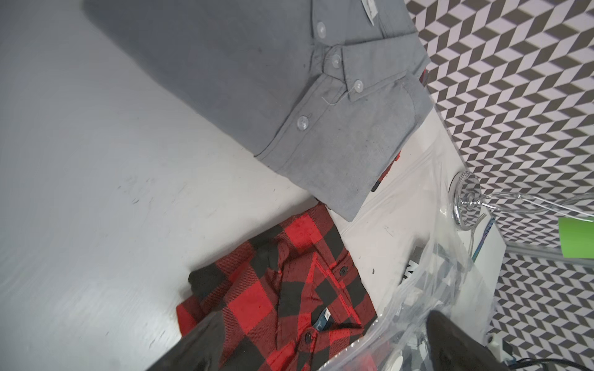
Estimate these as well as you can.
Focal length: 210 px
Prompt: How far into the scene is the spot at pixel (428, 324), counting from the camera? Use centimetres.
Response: about 8.5 centimetres

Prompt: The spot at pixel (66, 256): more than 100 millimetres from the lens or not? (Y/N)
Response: Y

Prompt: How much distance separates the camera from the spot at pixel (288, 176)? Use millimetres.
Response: about 230 millimetres

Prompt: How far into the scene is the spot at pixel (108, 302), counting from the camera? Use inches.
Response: about 7.4 inches

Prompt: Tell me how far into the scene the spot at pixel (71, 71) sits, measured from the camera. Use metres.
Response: about 0.174 metres

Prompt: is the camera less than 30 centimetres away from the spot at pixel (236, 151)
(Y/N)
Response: Y

